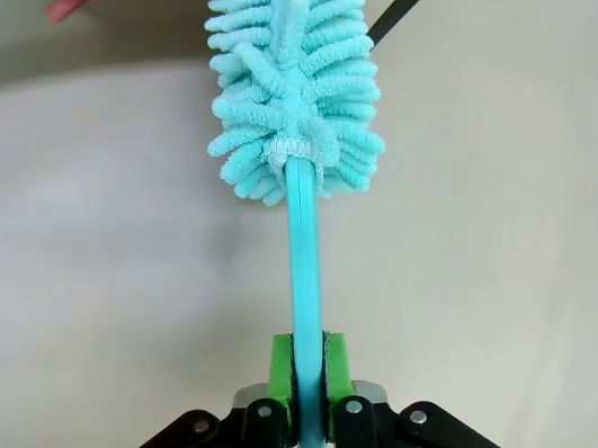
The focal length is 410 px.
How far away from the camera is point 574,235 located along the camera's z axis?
329 millimetres

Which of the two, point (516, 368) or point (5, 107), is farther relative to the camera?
point (516, 368)

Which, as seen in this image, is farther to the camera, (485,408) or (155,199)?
(485,408)

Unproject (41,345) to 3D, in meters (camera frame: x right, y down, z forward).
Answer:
(-0.166, 0.076, 0.219)

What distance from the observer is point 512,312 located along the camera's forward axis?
304 mm

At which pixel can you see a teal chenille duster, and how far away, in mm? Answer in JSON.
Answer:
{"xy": [294, 88], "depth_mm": 128}

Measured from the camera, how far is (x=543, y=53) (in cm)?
33.5

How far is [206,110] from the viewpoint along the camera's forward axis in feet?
0.835

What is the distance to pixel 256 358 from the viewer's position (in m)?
0.252

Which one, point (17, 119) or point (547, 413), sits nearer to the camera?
point (17, 119)

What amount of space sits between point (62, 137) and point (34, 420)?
0.626 feet

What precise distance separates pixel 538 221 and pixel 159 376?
1.065 feet

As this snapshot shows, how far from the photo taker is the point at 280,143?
12.6 centimetres

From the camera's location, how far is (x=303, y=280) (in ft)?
0.417

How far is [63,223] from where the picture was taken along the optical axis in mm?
228

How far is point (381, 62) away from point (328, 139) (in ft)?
0.633

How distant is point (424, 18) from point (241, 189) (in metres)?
0.255

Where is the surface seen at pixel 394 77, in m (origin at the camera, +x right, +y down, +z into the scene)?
(0.072, -0.111, 0.289)
